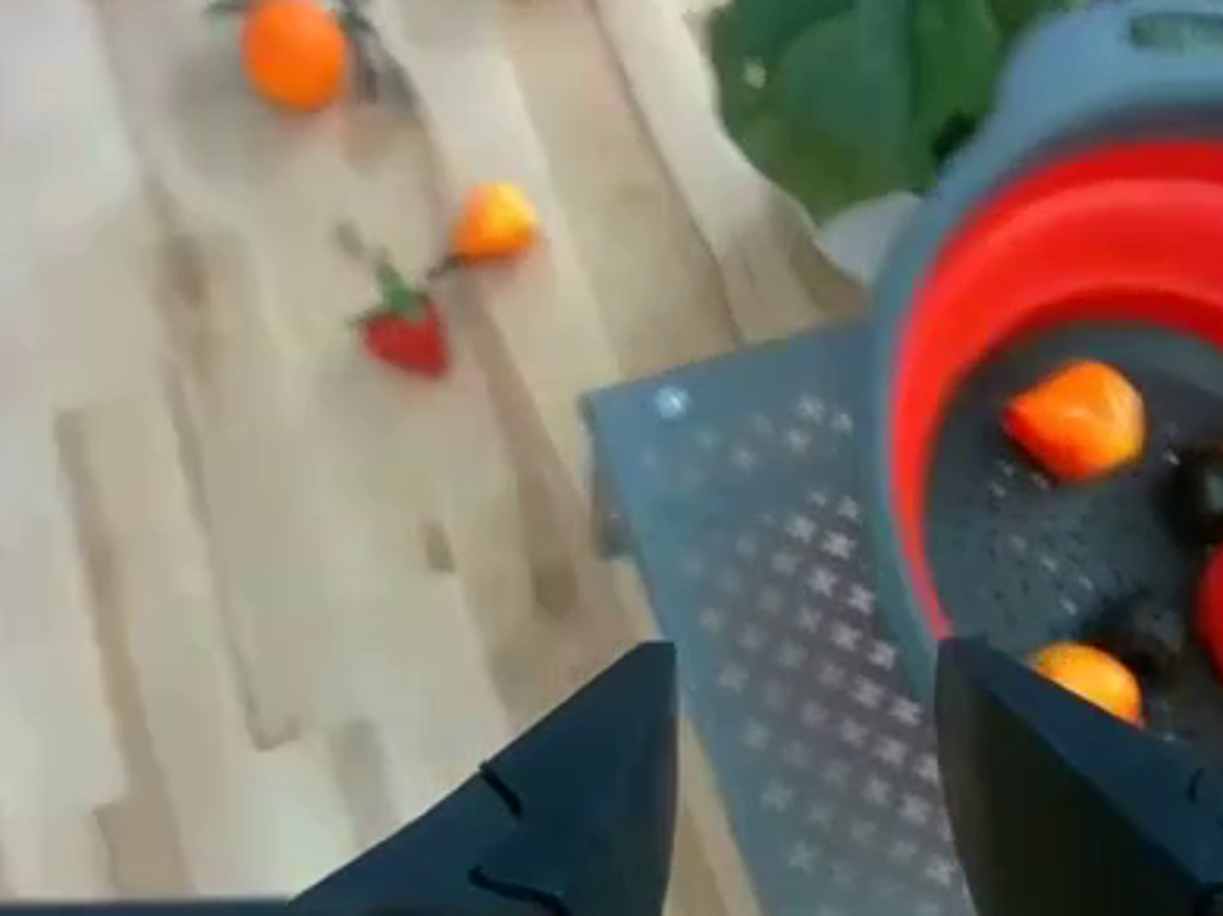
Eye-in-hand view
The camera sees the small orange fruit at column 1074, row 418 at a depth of 26.8cm.
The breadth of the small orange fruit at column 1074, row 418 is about 3.2cm.
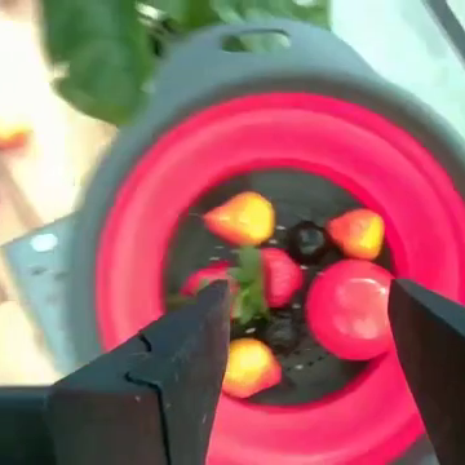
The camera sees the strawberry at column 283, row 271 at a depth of 22.8cm.
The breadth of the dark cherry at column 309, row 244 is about 2.4cm.
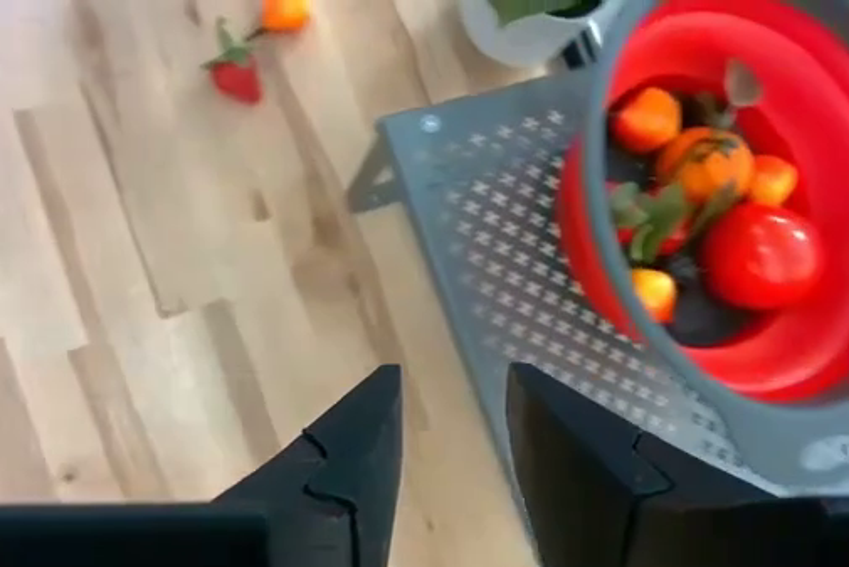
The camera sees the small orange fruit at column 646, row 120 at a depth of 26.6cm.
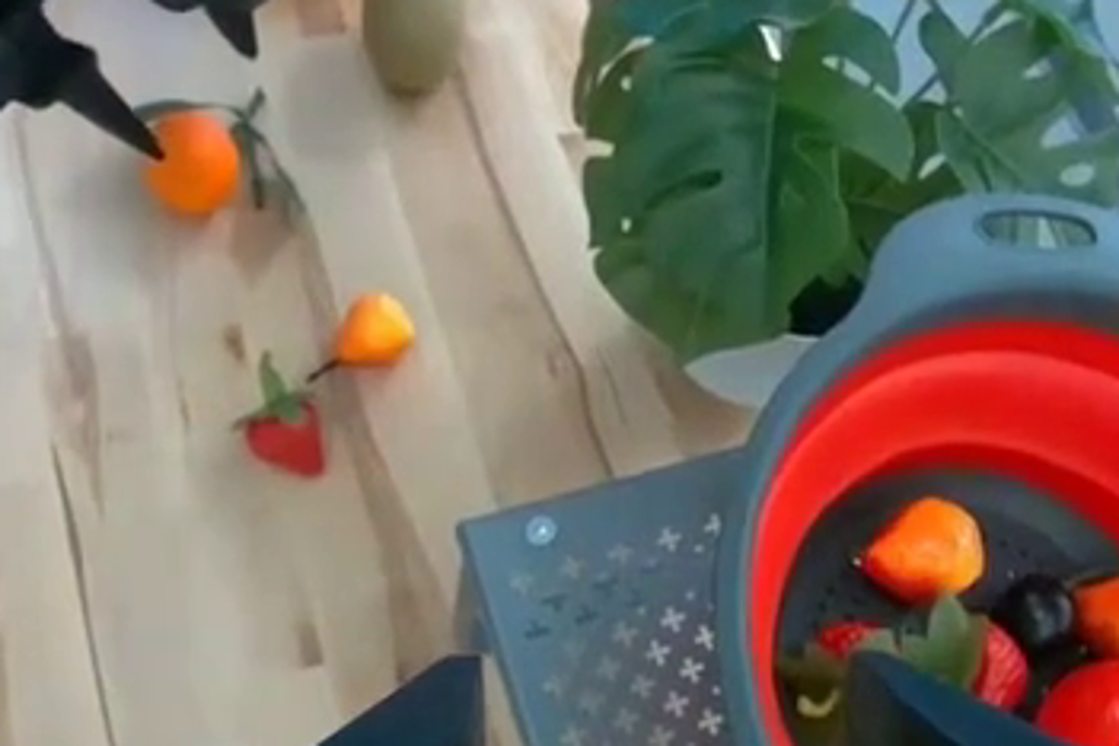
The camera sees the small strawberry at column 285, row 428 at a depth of 43.3cm.
